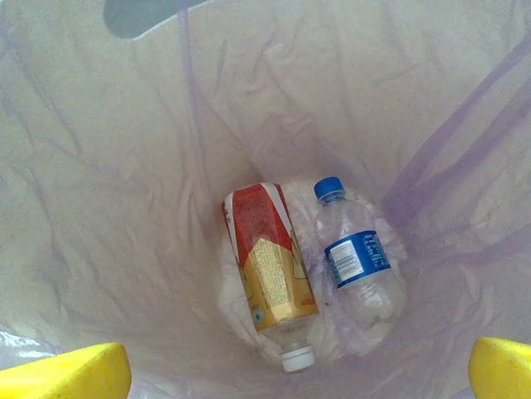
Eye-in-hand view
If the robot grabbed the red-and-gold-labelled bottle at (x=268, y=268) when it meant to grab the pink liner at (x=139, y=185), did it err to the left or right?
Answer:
right
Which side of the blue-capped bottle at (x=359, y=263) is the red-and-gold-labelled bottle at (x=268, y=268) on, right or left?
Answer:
left
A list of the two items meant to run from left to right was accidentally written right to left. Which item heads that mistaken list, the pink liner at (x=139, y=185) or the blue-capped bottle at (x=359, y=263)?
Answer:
the blue-capped bottle
